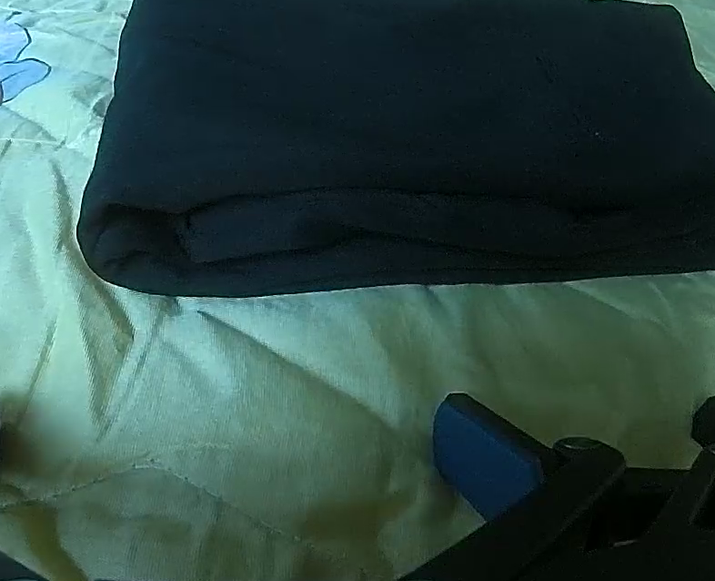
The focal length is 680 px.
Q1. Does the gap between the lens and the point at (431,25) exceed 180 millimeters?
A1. yes

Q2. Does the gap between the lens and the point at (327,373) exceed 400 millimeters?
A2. no

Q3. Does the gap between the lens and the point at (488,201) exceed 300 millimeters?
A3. no

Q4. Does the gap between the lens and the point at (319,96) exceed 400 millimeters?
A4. no

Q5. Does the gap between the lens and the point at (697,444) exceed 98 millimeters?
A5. yes

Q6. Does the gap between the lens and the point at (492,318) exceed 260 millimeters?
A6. no

